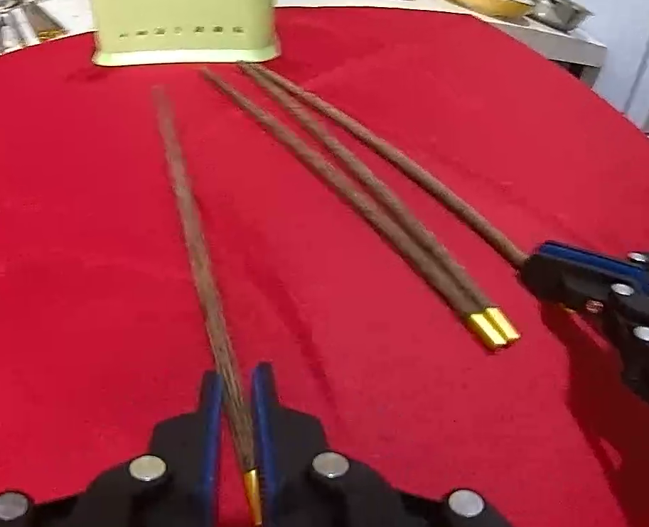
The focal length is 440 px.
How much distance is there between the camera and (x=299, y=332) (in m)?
0.149

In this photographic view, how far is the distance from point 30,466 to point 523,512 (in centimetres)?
15.6

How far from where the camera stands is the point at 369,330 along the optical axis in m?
0.154

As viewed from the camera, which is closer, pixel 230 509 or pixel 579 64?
pixel 230 509

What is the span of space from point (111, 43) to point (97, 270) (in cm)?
21.6

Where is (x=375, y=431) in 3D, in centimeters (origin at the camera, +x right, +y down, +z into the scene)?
(1.7, 5.1, 12.9)

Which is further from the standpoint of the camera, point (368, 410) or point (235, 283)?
point (235, 283)

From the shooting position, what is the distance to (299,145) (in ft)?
0.717

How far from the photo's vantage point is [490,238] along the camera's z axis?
0.645 ft

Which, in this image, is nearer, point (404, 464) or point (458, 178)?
point (404, 464)

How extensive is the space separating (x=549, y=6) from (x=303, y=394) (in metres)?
0.857

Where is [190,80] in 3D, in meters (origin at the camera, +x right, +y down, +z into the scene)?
(-0.085, -0.124, 0.267)

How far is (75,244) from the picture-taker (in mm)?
158

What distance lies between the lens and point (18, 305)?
0.134 metres

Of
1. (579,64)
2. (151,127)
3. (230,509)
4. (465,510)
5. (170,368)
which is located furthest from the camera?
(579,64)

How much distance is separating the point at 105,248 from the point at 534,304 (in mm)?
182

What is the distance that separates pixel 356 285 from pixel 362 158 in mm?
87

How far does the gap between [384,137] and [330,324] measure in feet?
0.440

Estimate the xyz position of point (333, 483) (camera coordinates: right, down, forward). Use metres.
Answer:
(0.003, 0.039, 0.072)

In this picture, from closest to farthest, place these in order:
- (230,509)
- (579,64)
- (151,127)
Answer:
(230,509), (151,127), (579,64)

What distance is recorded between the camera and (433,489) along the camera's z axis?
11.9 centimetres

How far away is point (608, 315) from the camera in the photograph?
0.461 feet

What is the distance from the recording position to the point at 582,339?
16.8 centimetres
